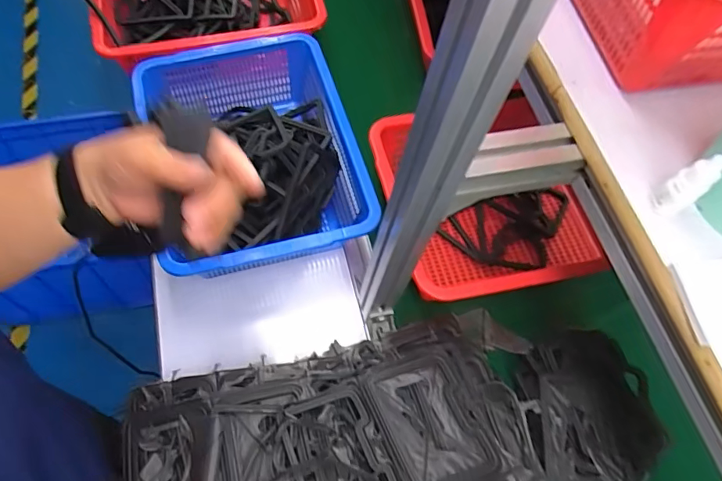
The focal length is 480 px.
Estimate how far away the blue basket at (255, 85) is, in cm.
75.6
